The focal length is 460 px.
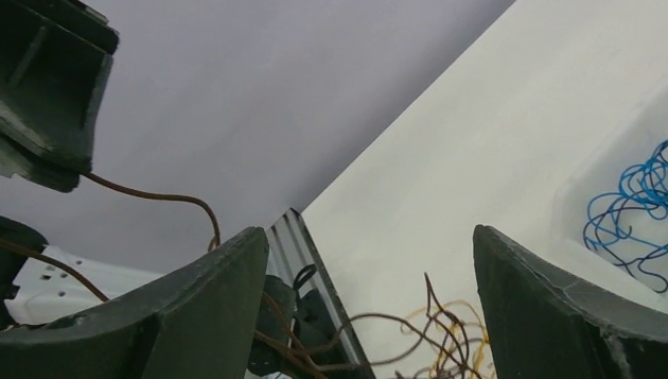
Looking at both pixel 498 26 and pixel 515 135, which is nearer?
pixel 515 135

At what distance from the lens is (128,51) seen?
640 mm

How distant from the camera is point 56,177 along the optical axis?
0.439 ft

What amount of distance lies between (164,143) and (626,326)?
0.72m

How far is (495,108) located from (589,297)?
56.4 cm

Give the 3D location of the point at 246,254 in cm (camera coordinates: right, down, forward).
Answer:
(-2.3, 1.7, 12.7)

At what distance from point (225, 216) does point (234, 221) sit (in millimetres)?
20

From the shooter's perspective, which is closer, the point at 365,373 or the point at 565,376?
the point at 565,376

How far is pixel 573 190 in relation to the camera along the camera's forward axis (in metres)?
0.37

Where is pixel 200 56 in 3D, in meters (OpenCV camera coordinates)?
(-0.188, -0.190, 0.669)

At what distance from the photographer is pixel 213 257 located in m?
0.12

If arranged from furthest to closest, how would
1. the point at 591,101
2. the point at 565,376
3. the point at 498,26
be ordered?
the point at 498,26 → the point at 591,101 → the point at 565,376

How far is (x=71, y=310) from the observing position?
17.40 inches

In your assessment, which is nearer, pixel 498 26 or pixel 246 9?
pixel 246 9

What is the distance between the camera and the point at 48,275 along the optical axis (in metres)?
0.45

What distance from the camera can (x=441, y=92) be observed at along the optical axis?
70.9cm

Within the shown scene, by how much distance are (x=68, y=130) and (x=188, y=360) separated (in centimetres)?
9.0

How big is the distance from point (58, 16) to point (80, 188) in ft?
1.96

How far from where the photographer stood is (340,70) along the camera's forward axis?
73.6 centimetres

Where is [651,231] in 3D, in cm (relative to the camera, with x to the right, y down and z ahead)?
(27.2, 3.6, 36.8)

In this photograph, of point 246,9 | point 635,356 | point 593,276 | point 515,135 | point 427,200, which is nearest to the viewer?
point 635,356

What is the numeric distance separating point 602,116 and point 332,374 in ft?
1.38

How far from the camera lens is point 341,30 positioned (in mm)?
707
